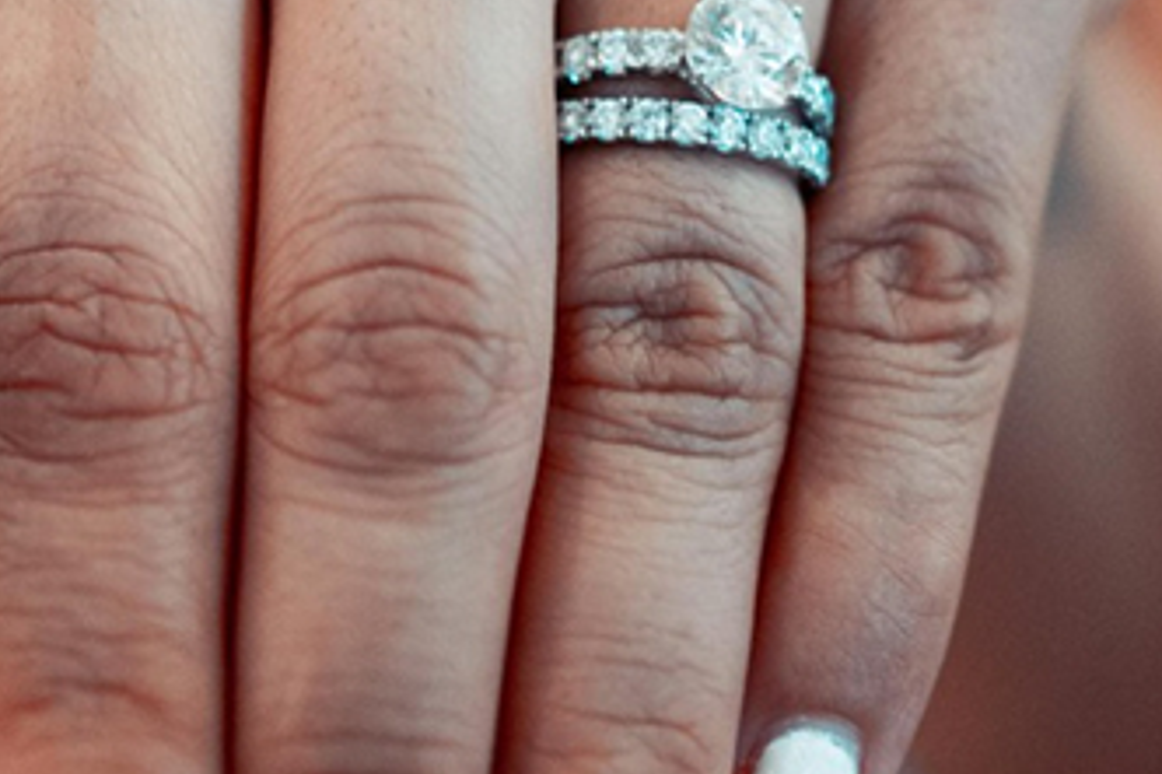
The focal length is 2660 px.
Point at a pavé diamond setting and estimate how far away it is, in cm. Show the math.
Position in the image: (722, 82)
Edges: (558, 71), (834, 96)
Size in pixels = √((834 - 558)² + (96 - 71)²) = 277 px
Real size ≈ 1.8 cm
Depth = focal length · real size / size in pixels = 2660 · 1.8 / 277 = 17.3 cm
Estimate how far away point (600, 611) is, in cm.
16.8
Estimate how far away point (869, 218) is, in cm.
17.7
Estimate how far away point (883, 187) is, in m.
0.177
